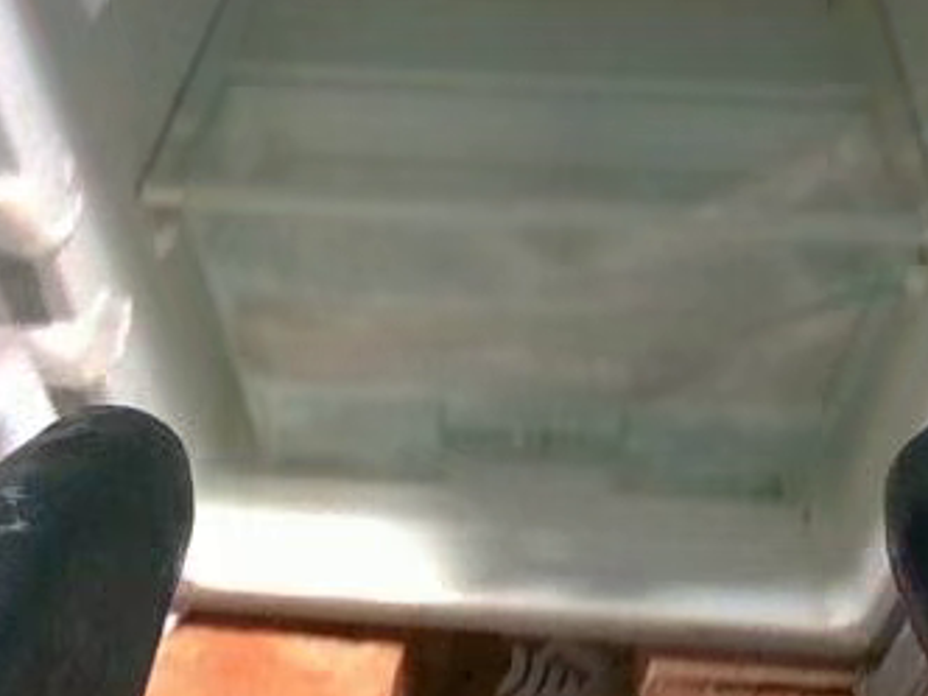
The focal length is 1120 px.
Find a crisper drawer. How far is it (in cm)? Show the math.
Pixel: (535, 303)
Edges: (224, 325), (855, 361)
Span in pixels = sqrt((855 - 224)**2 + (361 - 325)**2) = 632 px
Physical span ~ 33.8 cm
Distance from the camera = focal length * physical span / span in pixels = 1120 * 33.8 / 632 = 59.9 cm
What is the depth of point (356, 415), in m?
0.662
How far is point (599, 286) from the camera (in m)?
0.570
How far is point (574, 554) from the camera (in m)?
0.664
